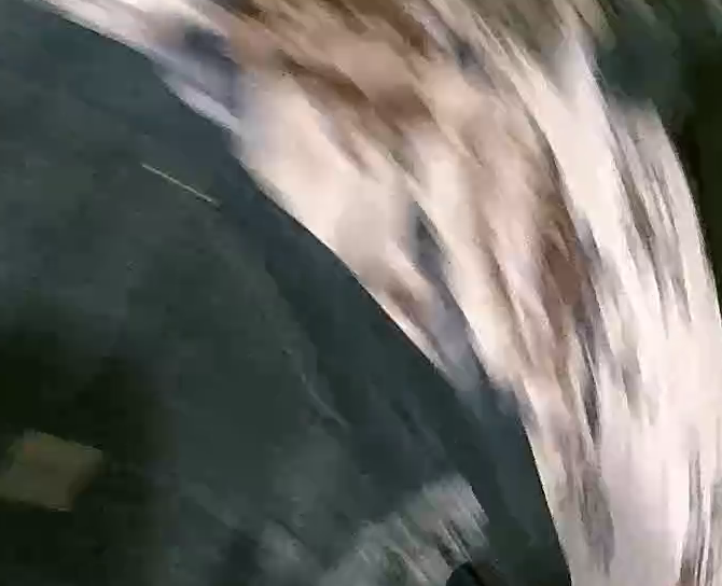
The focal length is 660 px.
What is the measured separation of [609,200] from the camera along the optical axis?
0.542 m

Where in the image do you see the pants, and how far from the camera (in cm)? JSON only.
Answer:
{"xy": [3, 294], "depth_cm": 15.8}

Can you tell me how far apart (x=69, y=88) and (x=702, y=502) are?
66.3 centimetres

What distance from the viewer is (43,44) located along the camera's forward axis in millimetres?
186

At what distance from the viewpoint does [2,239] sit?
0.161 meters

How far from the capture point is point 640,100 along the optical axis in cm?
71.1

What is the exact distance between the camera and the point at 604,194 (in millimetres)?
538

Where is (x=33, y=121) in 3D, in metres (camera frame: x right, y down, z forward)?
(-0.094, -0.054, 0.176)

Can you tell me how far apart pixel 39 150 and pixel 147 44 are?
66mm

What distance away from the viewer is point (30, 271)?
16.5 centimetres

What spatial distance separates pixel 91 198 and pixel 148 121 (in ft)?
0.128

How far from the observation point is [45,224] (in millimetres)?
172

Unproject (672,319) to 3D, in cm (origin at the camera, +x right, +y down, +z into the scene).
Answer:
(31.6, 1.5, 61.4)

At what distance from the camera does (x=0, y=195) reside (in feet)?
0.535
